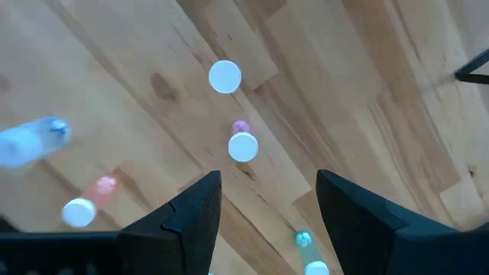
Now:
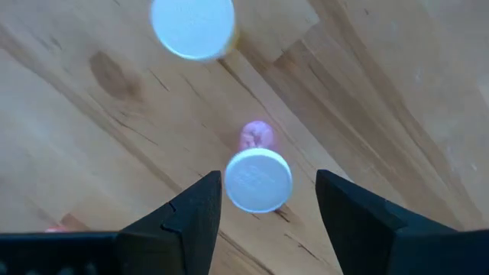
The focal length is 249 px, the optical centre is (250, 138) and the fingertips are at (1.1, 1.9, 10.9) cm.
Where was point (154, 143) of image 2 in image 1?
[181, 128]
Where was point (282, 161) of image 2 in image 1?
[255, 140]
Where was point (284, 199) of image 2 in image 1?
[251, 164]
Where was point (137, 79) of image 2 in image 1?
[177, 91]
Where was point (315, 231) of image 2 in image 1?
[269, 187]
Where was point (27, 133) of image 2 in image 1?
[103, 115]
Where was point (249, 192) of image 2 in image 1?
[235, 156]
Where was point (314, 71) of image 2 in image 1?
[273, 96]
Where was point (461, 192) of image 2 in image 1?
[347, 169]
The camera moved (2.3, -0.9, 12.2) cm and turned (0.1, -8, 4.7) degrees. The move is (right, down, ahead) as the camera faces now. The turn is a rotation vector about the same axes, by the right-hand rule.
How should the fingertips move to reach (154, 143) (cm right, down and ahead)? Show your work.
Match in image 1: (181, 128)
Lens distortion: small
Corrected for the turn = (181, 128) rotated by (-0.1, 8, -4.7) degrees = (217, 133)
Shift in x = 217 - 154 = 63 px
Pixels from centre = 217 - 250 = -33 px
Depth = (focal length * move right - pixels from centre * move ahead) / shift = (249 * 2.3 - (-33) * 12.2) / 63 = (572.7 - (-402.6)) / 63 = 975.3 / 63 = 15.5 cm
Right of the camera = (x - centre x) * depth / focal length = (154 - 250) * 15.5 / 249 = -6.0 cm
Down from the camera = (y - centre y) * depth / focal length = (143 - 138) * 15.5 / 249 = 0.3 cm
From the fingertips = (right, down, depth) - fingertips = (-6.0, 0.3, 15.5) - (1.1, 1.9, 10.9) = (-7.1, -1.6, 4.6) cm
Between the fingers? no
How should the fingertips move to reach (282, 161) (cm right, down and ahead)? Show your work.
Match in image 1: (255, 140)
Lens distortion: small
Corrected for the turn = (255, 140) rotated by (-0.1, 8, -4.7) degrees = (290, 139)
Shift in y = 139 - 161 = -22 px
Pixels from centre = 139 - 138 = 1 px
Depth = (focal length * move down - pixels from centre * move ahead) / shift = (249 * (-0.9) - 1 * 12.2) / (-22) = (-224.1 - 12.2) / (-22) = -236.3 / (-22) = 10.7 cm
Right of the camera = (x - centre x) * depth / focal length = (282 - 250) * 10.7 / 249 = 1.4 cm
Down from the camera = (y - centre y) * depth / focal length = (161 - 138) * 10.7 / 249 = 1.0 cm
From the fingertips = (right, down, depth) - fingertips = (1.4, 1.0, 10.7) - (1.1, 1.9, 10.9) = (0.3, -0.9, -0.2) cm
Between the fingers? yes
